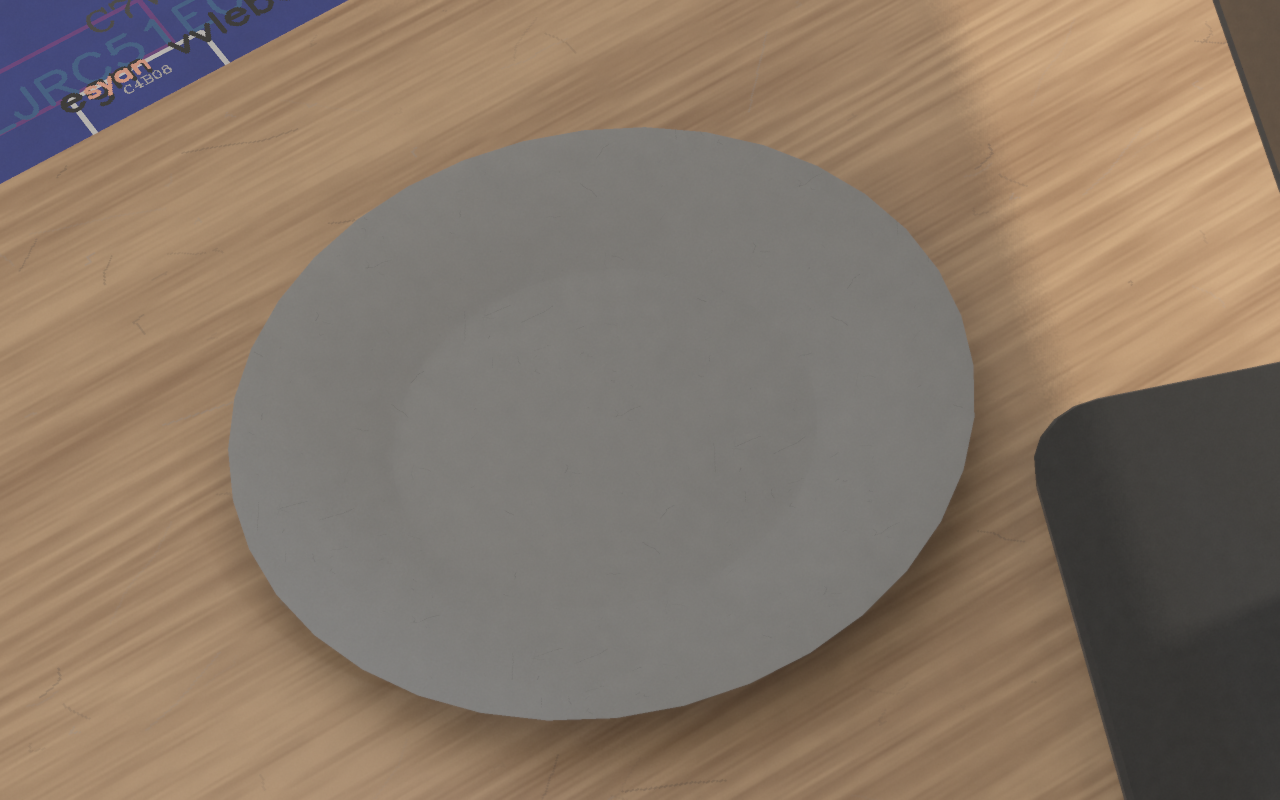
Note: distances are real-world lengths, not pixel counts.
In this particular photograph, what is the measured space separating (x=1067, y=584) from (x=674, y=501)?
130 millimetres

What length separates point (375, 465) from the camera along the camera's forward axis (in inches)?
53.16

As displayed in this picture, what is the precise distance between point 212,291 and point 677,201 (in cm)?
16.0

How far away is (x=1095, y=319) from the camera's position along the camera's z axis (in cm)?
136.0

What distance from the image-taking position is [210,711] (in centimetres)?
130.5

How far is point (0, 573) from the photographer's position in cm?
134.8

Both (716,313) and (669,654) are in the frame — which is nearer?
(669,654)

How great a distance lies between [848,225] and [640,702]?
0.646 ft

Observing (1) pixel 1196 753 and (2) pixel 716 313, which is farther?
(2) pixel 716 313

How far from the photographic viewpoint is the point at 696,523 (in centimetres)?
132.3

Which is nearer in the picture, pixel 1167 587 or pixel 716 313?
pixel 1167 587

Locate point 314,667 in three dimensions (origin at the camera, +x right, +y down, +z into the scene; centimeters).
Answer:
(-10.1, 8.3, 131.1)

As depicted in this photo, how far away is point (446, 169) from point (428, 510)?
13.4 centimetres

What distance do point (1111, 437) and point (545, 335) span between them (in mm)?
192

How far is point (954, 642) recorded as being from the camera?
1288 mm

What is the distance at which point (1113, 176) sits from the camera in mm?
1397

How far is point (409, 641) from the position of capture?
4.251 feet

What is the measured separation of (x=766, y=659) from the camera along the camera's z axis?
50.09 inches

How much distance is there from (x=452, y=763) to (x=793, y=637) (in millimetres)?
111

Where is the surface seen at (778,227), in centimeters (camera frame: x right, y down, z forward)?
(4.6, -5.7, 138.5)

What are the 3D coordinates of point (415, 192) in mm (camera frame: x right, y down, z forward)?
(-75, -69, 1406)
